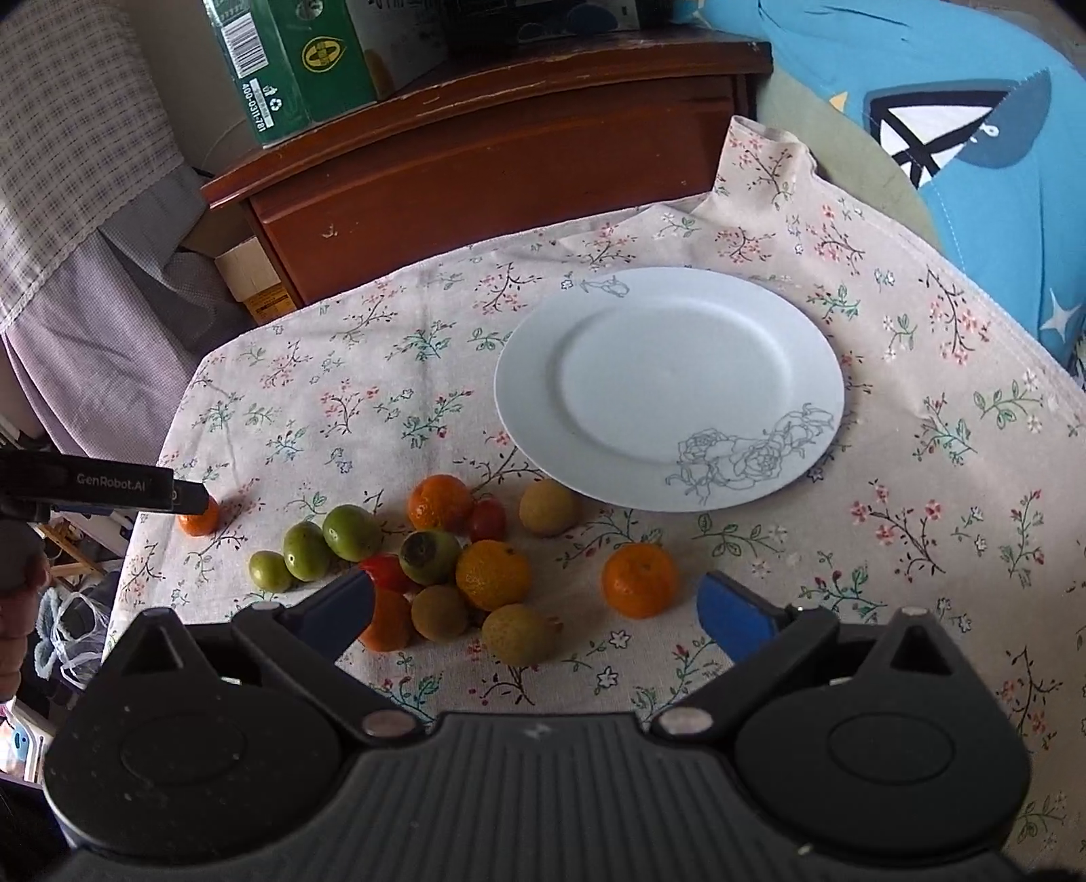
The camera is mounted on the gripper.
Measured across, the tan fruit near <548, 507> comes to 29 mm.
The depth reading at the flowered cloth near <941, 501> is 203 mm.
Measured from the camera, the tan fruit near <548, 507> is 237 mm away.
